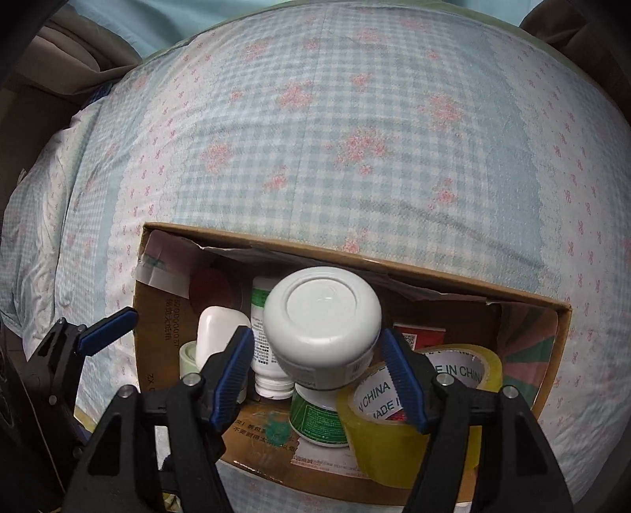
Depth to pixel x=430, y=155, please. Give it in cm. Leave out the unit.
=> 19.0
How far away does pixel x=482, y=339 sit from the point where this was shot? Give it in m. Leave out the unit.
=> 0.174
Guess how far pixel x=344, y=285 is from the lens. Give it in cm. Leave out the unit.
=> 11.5
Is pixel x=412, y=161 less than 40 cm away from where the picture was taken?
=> yep
